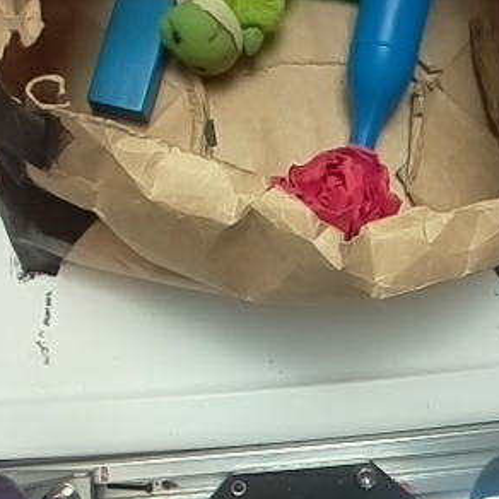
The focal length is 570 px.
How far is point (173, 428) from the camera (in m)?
0.283
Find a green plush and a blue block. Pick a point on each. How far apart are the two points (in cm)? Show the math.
Green plush: at (234, 7), depth ≈ 26.2 cm
Blue block: at (123, 86), depth ≈ 27.2 cm
Gap in the image plane ≈ 6.4 cm
Depth gap = 27.2 − 26.2 = 1.0 cm
Straight-line distance = √(gap in the image plane² + depth gap²) = √(6.4² + 1.0²) = 6.5 cm
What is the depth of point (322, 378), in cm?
28.4
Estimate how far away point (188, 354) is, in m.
0.286
